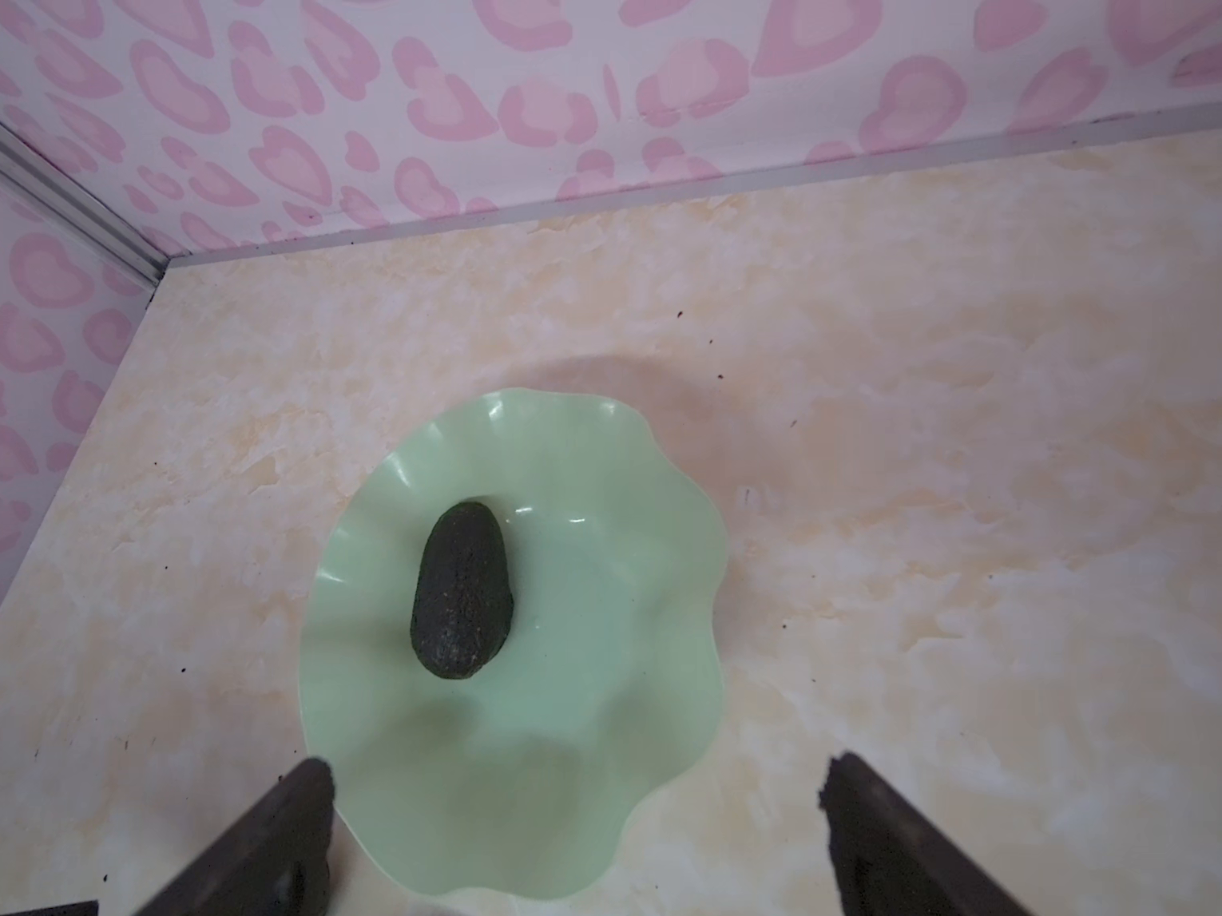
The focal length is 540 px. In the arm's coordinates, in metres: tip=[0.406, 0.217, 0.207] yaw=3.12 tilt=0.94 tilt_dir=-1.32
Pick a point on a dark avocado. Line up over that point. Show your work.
Dark avocado: pixel (463, 600)
Going straight down, the gripper lands at: (686, 759)
Error right in the image ≈ -0.112 m
Error up in the image ≈ 0.070 m
Image right, in the arm's axes = (cos(yaw), sin(yaw)) = (cos(3.12), sin(3.12)) = (-1.000, 0.022)
Image up, in the arm's axes = (-sin(yaw), cos(yaw)) = (-0.022, -1.000)
Move = error right * image right + error up * image up = -0.112 * (-1.000, 0.022) + 0.070 * (-0.022, -1.000) = (0.110, -0.072) m
Target = tip + move = (0.406, 0.217) + (0.110, -0.072) = (0.516, 0.145) m
Length of the move = sqrt(0.110^2 + (-0.072)^2) = 0.131 m
Already lined up (within 0.02 m)? 0.131 >= 0.02, so no
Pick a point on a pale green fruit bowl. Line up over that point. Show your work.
Pale green fruit bowl: pixel (495, 773)
Going straight down, the gripper lands at: (686, 759)
Error right in the image ≈ -0.105 m
Error up in the image ≈ -0.007 m
Image right, in the arm's axes = (cos(yaw), sin(yaw)) = (cos(3.12), sin(3.12)) = (-1.000, 0.022)
Image up, in the arm's axes = (-sin(yaw), cos(yaw)) = (-0.022, -1.000)
Move = error right * image right + error up * image up = -0.105 * (-1.000, 0.022) + (-0.007) * (-0.022, -1.000) = (0.105, 0.005) m
Target = tip + move = (0.406, 0.217) + (0.105, 0.005) = (0.511, 0.222) m
Length of the move = sqrt(0.105^2 + 0.005^2) = 0.105 m
Already lined up (within 0.02 m)? 0.105 >= 0.02, so no
